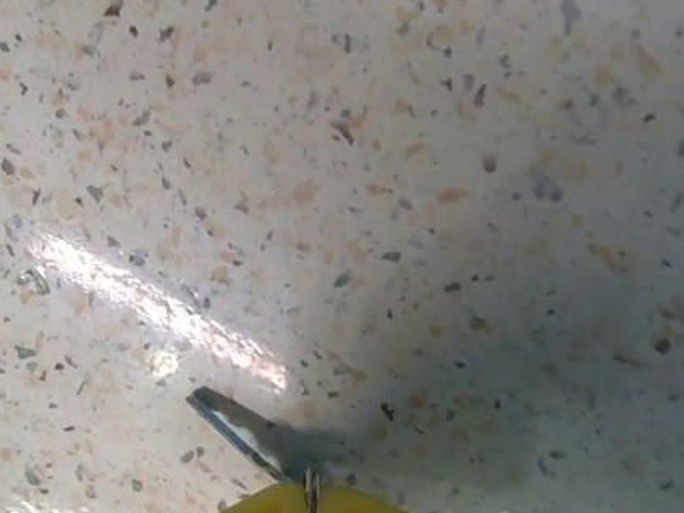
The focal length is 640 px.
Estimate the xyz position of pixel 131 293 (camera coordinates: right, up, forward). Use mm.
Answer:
(-35, -6, 104)

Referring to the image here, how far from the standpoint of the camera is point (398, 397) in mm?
99

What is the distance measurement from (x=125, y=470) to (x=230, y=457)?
2.1 centimetres

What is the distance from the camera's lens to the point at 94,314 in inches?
4.18

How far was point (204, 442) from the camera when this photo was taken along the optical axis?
0.108m

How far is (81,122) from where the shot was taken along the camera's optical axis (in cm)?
9.9

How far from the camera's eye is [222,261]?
10.0 centimetres

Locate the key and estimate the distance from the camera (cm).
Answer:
[235,436], 10.6 cm

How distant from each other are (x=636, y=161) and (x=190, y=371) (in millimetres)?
75

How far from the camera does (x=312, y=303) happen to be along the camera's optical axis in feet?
0.324

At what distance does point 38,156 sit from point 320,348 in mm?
56

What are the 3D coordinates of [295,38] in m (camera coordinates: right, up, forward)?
(-0.007, 0.031, 0.091)

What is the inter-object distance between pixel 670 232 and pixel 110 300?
0.282 ft

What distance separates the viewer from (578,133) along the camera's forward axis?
8.7 cm

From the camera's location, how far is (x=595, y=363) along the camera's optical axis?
93 mm
